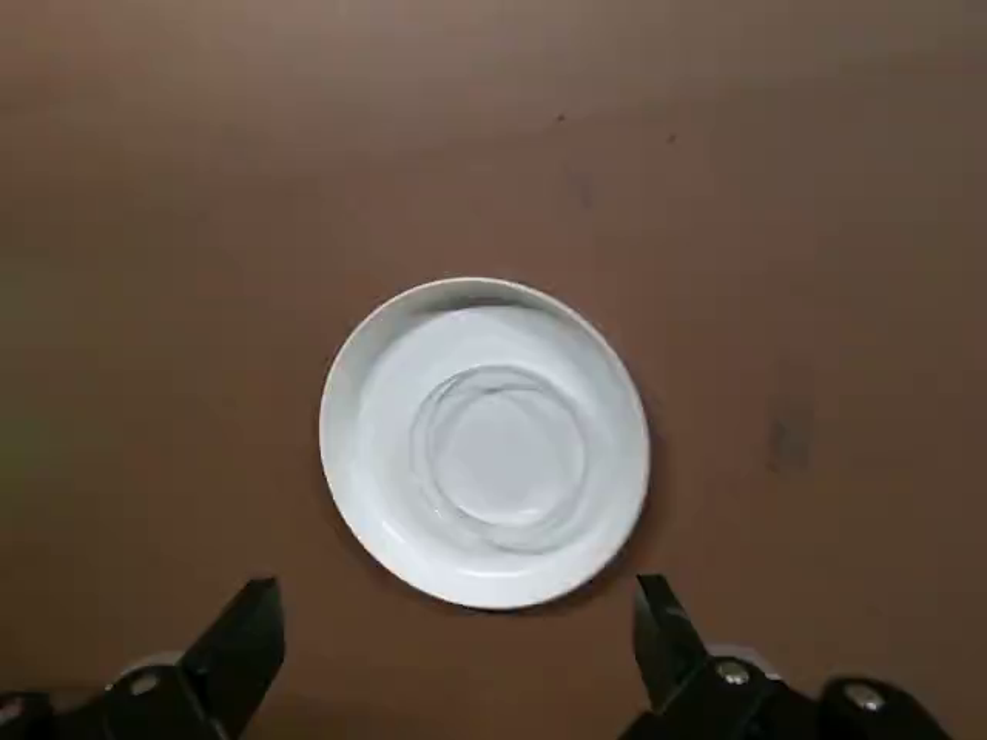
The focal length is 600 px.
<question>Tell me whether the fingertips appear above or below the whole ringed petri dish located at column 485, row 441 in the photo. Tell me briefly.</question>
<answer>The fingertips appear below the whole ringed petri dish located at column 485, row 441 in the photo.</answer>
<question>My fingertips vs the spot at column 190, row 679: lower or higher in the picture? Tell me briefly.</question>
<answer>The fingertips are higher in the picture.</answer>
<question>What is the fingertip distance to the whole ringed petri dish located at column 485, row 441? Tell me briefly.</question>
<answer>Roughly 7.2 inches.</answer>
